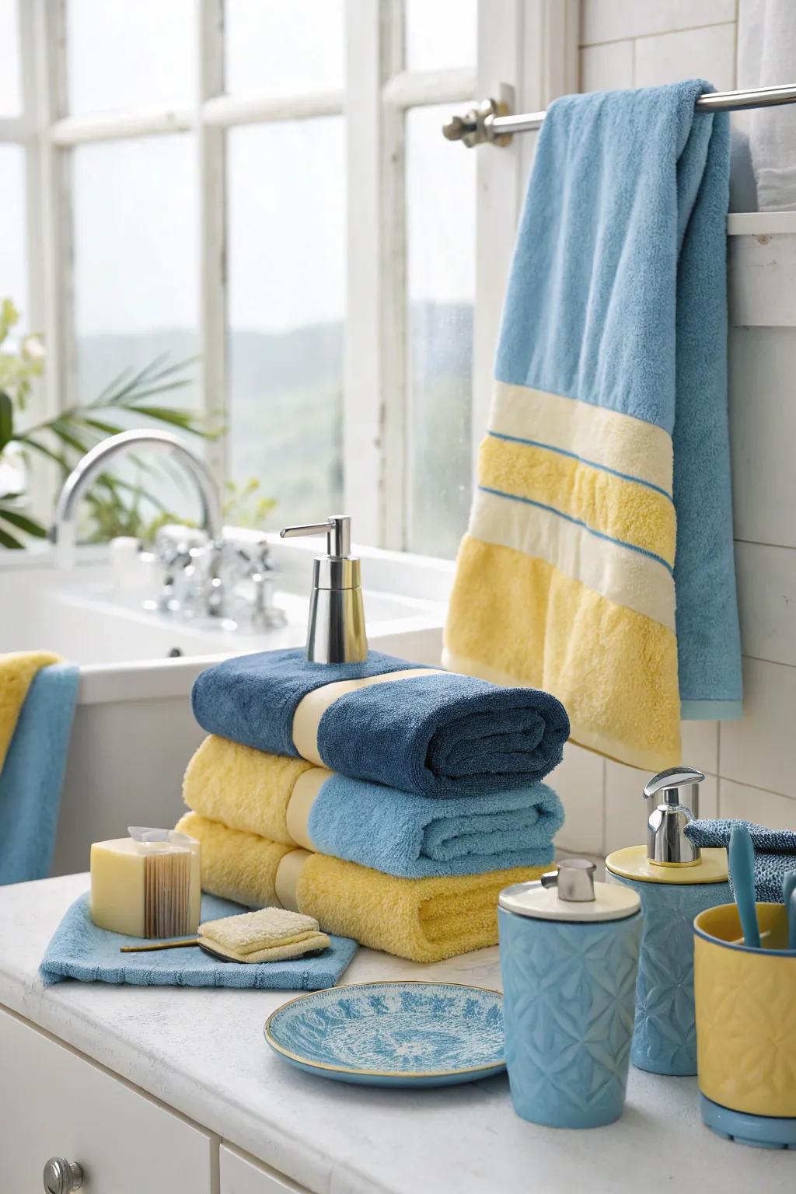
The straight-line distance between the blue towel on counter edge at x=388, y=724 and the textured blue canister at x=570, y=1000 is 1ft.
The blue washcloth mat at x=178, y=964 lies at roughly 5ft from the camera.
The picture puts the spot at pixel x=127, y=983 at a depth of 5ft.
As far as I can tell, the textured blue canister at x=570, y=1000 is 4ft from the camera.
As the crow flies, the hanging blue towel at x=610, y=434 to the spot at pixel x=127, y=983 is 2ft.
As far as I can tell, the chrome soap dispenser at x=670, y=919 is 5ft from the camera.
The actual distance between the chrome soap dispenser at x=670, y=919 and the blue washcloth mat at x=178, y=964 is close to 1ft.
